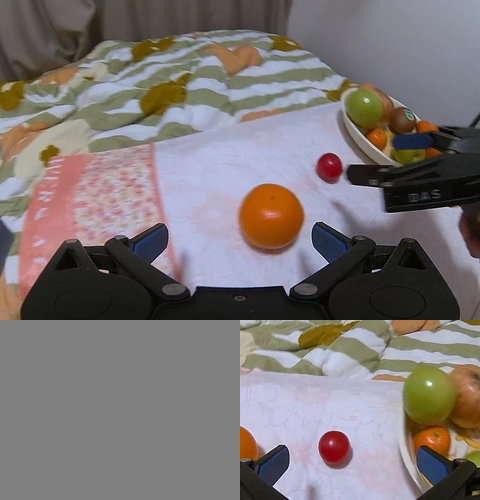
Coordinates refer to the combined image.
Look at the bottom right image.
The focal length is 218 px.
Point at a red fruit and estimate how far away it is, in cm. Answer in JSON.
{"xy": [334, 447], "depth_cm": 20.2}
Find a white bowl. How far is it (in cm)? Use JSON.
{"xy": [409, 464], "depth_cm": 17.3}
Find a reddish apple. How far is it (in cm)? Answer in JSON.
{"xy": [476, 399], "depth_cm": 18.9}
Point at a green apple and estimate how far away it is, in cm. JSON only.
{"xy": [429, 395], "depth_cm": 18.5}
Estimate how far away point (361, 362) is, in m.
0.583
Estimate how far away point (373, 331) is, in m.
0.662
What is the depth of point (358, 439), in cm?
23.1
